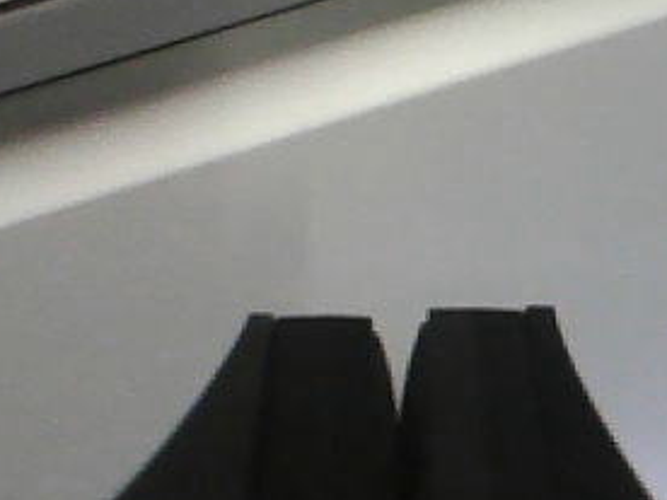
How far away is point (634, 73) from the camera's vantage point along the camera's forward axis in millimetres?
252

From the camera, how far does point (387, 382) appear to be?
0.338 feet

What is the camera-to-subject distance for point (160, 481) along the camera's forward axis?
0.088 m

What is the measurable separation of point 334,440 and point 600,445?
0.021m

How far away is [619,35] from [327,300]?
8.9 centimetres

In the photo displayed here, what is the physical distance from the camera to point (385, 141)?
0.817 ft

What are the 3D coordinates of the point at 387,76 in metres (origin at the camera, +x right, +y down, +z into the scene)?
(0.011, -0.036, 0.244)

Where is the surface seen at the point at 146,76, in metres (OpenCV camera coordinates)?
(-0.038, -0.035, 0.241)

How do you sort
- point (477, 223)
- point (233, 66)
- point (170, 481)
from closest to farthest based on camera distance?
point (170, 481), point (233, 66), point (477, 223)

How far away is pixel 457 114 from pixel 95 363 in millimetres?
96

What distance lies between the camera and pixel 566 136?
259mm

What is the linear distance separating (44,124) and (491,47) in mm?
92

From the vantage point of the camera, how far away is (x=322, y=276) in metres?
0.269

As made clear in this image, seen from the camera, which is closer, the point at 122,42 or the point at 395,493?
the point at 395,493

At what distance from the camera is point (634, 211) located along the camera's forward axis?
10.93 inches

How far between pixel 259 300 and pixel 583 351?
8.9cm

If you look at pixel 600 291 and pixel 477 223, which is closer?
pixel 477 223

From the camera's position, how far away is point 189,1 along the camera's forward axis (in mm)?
220

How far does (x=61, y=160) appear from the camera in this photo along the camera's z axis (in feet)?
0.793

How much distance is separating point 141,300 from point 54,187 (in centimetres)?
3.3

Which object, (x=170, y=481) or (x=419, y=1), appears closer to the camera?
(x=170, y=481)

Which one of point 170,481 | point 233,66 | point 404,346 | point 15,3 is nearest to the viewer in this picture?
point 170,481

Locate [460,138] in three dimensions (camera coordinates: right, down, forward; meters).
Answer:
(0.027, -0.024, 0.253)
